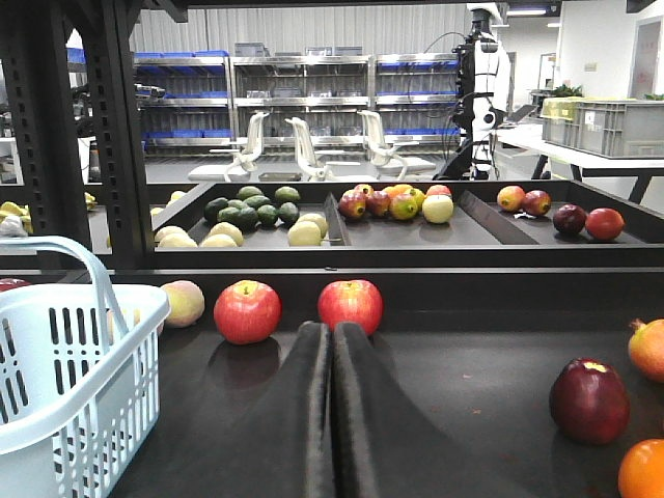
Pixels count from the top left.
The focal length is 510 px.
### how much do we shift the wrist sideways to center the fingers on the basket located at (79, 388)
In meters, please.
Left 0.186 meters

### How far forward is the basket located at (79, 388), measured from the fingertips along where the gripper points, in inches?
8.9 inches

